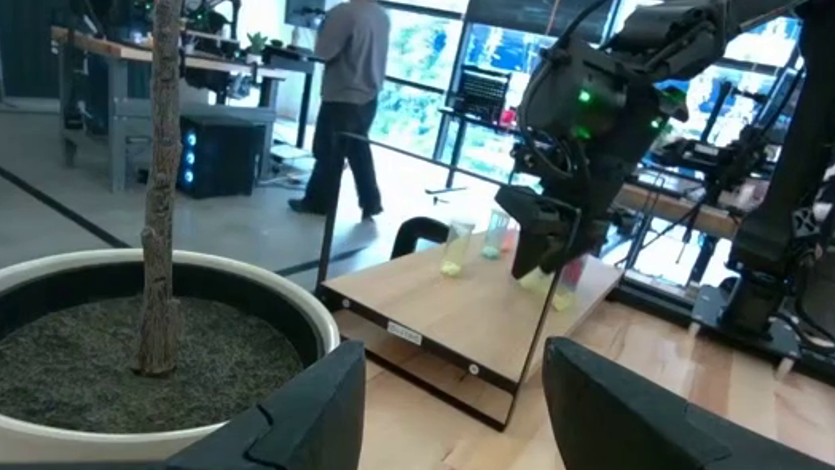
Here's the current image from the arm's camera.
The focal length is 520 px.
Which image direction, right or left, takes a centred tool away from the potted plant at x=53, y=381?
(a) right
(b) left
(a)
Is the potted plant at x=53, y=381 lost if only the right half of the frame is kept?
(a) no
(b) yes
(b)
